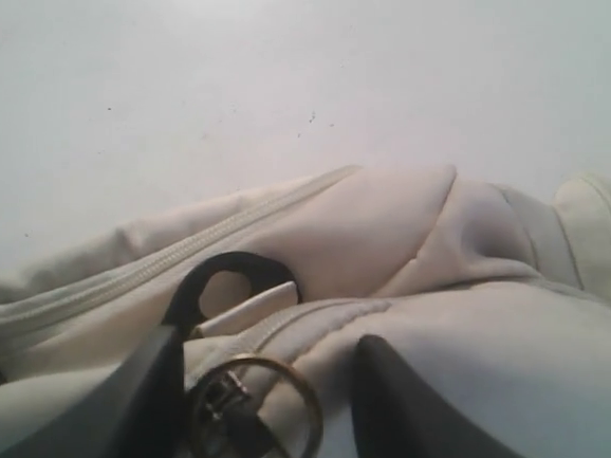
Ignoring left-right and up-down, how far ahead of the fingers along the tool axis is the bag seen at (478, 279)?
about 3.3 cm
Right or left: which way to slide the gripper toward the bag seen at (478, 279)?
right
